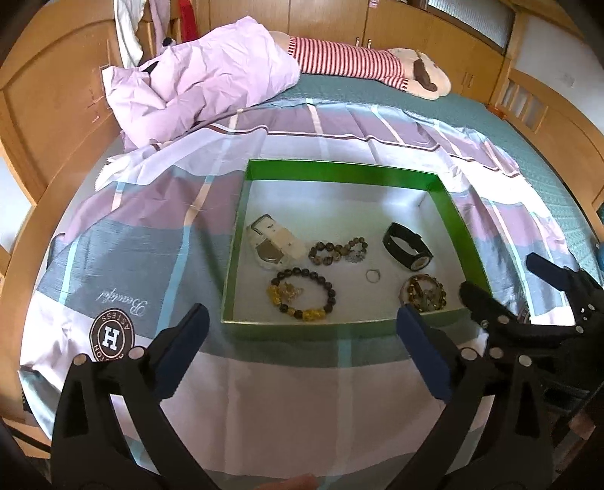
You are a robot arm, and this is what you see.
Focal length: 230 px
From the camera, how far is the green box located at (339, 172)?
about 12 inches

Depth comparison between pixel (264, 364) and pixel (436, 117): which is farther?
pixel (436, 117)

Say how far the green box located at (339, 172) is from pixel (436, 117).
about 26 inches

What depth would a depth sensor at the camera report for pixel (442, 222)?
about 11 inches

